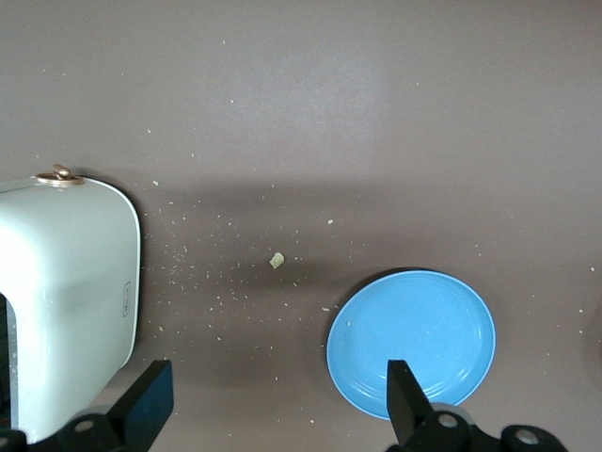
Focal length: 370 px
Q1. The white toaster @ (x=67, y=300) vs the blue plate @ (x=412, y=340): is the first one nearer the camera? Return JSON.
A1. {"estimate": true}

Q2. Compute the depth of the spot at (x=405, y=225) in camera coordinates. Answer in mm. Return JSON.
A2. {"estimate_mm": 412}

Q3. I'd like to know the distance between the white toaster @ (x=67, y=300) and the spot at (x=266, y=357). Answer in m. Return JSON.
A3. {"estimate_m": 0.242}

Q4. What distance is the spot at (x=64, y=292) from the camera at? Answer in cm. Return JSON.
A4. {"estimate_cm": 27.3}

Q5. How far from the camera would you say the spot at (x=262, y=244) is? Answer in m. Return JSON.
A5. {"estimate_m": 0.415}

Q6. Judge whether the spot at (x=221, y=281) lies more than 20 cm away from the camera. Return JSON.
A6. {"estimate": true}

